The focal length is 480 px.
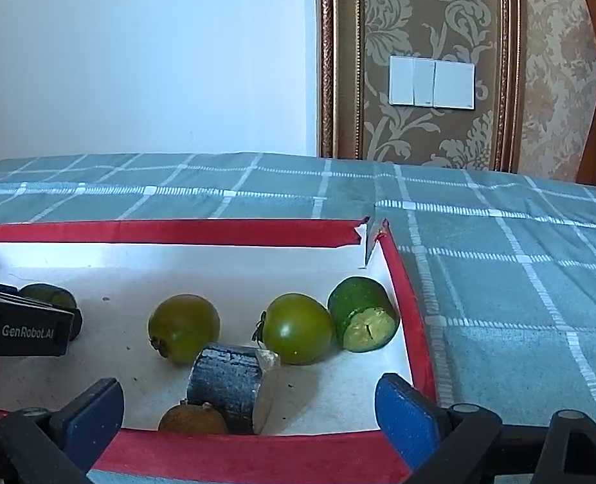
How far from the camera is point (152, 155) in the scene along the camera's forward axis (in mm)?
646

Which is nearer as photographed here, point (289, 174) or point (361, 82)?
point (289, 174)

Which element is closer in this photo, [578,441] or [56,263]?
[578,441]

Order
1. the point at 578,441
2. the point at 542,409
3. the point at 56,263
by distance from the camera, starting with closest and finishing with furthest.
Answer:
the point at 578,441 → the point at 542,409 → the point at 56,263

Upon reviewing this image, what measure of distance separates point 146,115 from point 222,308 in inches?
27.02

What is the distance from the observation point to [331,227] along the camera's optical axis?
32.5 centimetres

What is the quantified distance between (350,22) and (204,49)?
0.892 ft

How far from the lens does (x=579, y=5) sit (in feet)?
2.81

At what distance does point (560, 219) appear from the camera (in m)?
0.46

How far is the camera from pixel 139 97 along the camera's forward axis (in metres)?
0.84

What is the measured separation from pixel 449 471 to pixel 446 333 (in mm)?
208

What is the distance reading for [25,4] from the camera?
73.5 cm

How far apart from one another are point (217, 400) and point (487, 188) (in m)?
0.46

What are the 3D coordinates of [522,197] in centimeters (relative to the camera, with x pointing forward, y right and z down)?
(50.9, 25.8, -5.4)

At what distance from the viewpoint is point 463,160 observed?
0.90 metres

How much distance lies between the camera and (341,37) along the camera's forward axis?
772 millimetres

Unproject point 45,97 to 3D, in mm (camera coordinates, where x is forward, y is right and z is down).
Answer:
(812, -482, -290)

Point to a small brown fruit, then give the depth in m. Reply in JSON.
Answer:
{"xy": [193, 416], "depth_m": 0.168}

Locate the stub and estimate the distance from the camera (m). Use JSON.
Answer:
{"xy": [231, 384], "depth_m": 0.179}
